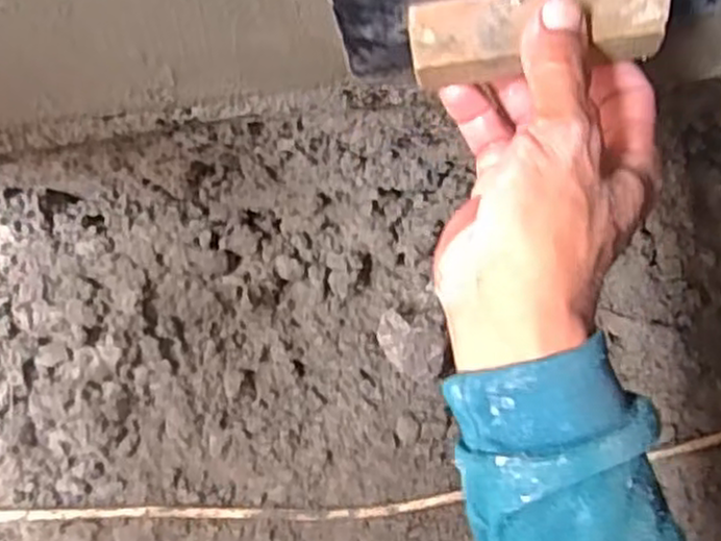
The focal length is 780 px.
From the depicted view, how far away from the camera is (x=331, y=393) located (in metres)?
0.574

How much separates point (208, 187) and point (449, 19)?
0.942 ft

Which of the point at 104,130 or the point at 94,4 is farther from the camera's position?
the point at 104,130

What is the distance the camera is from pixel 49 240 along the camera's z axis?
57.2 centimetres

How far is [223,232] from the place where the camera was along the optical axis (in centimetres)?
56.9

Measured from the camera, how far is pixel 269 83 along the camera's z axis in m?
0.392

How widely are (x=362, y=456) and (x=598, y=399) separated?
0.309 m

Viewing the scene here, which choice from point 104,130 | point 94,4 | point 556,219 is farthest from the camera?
point 104,130

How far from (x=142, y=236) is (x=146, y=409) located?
0.402 feet

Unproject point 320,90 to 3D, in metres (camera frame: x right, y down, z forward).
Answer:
(-0.020, -0.093, 0.403)

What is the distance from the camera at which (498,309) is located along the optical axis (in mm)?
284

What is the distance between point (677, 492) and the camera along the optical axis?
0.504m

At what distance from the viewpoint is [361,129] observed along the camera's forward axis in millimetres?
496

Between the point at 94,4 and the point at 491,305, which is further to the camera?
the point at 94,4

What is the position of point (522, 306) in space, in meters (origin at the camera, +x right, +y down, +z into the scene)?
(0.058, 0.013, 0.276)

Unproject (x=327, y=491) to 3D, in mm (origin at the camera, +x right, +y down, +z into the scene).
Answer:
(-21, 152, 554)

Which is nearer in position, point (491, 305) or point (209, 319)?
point (491, 305)

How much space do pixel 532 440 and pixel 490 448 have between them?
19mm

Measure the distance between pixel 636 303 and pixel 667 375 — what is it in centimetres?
5.3

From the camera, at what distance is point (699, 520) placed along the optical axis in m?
0.497

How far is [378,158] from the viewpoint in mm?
550

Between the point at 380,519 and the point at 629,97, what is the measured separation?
34.3 cm

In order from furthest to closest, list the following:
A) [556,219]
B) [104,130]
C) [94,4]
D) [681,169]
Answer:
[681,169], [104,130], [94,4], [556,219]
